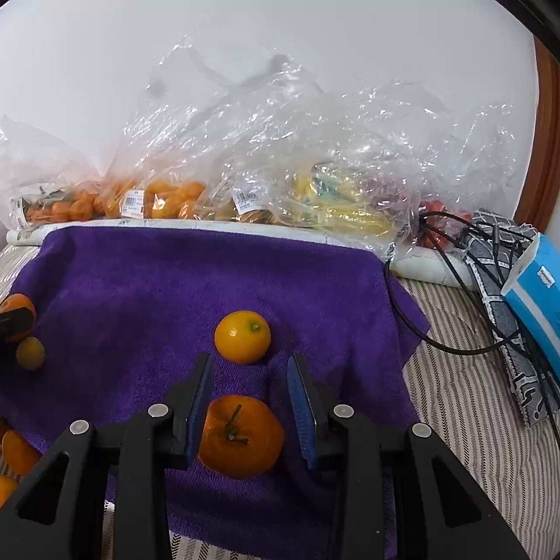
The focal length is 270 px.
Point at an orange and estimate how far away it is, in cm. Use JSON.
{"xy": [241, 335], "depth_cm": 15.3}
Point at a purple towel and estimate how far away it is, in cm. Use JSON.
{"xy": [129, 306], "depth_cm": 21.0}
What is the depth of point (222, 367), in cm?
16.7
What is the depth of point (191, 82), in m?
0.242
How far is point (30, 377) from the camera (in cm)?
15.5
